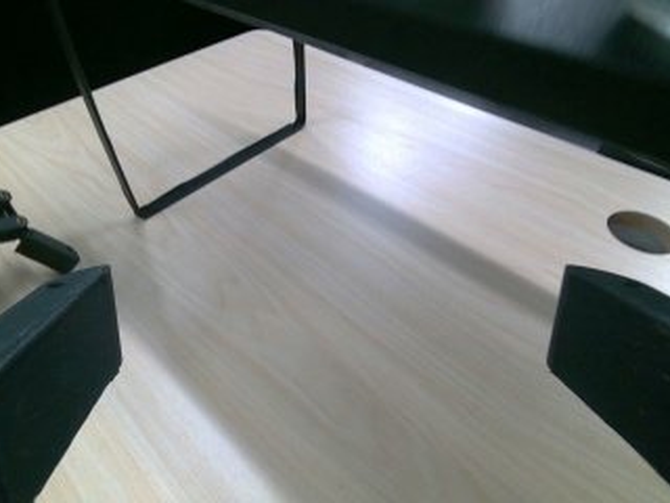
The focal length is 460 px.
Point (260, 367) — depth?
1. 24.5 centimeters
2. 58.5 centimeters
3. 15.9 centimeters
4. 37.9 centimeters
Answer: 1. 24.5 centimeters
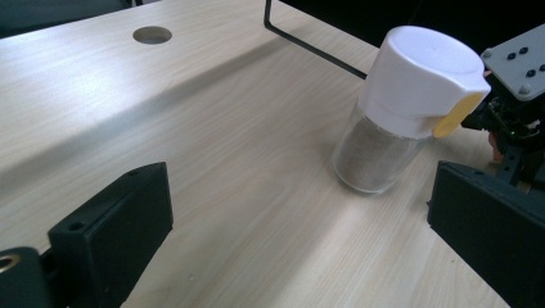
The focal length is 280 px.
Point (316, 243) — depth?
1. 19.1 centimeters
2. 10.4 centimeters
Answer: 1. 19.1 centimeters
